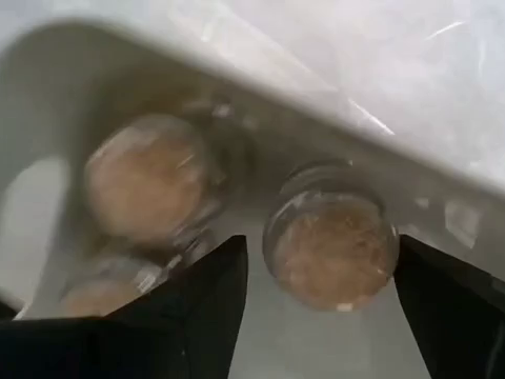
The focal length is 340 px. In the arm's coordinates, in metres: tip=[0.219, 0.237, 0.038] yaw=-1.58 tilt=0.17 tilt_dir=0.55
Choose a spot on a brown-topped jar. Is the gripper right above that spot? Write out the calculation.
Brown-topped jar: pixel (329, 244)
Spot straight below the gripper: (323, 249)
Error right in the picture ≈ 0.002 m
Error up in the picture ≈ 0.008 m
Picture right, in the arm's axes = (cos(yaw), sin(yaw)) = (cos(-1.58), sin(-1.58)) = (-0.009, -1.000)
Picture up, in the arm's axes = (-sin(yaw), cos(yaw)) = (1.000, -0.009)
Move = error right * picture right + error up * picture up = 0.002 * (-0.009, -1.000) + 0.008 * (1.000, -0.009) = (0.008, -0.002) m
Target = tip + move = (0.219, 0.237) + (0.008, -0.002) = (0.227, 0.235) m
Length of the move = sqrt(0.008^2 + (-0.002)^2) = 0.008 m
Lined up (within 0.02 m)? 0.008 < 0.02, so yes
